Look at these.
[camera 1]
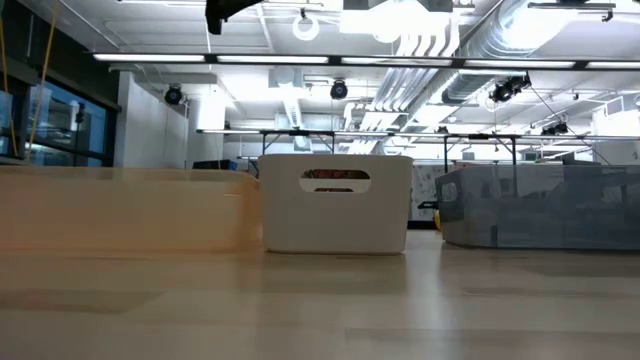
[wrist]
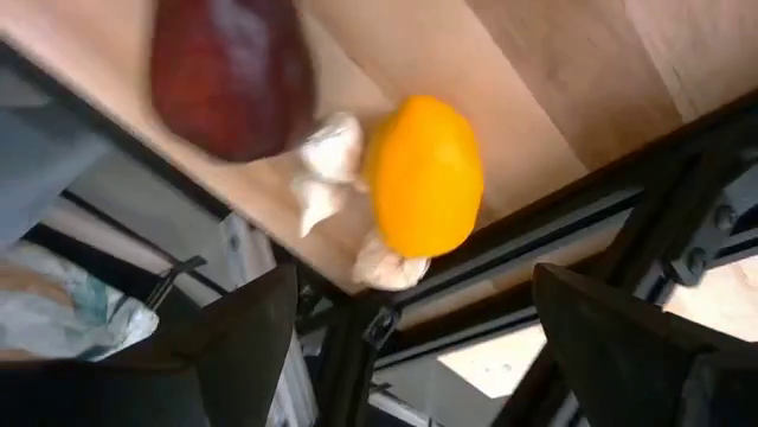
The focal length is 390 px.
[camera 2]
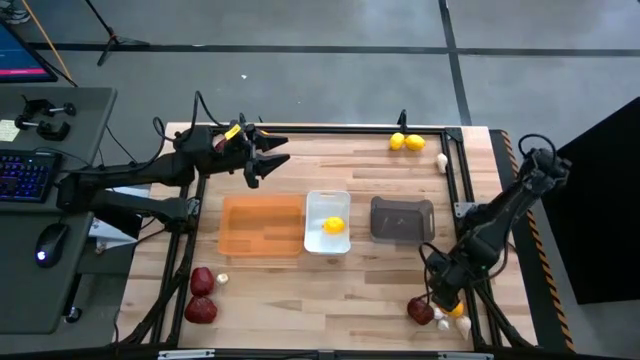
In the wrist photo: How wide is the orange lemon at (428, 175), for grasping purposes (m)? Around 0.051 m, I'd say.
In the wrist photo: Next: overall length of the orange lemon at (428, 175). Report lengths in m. 0.075 m end to end.
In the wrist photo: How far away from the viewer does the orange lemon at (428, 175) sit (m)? It's roughly 0.164 m from the lens.
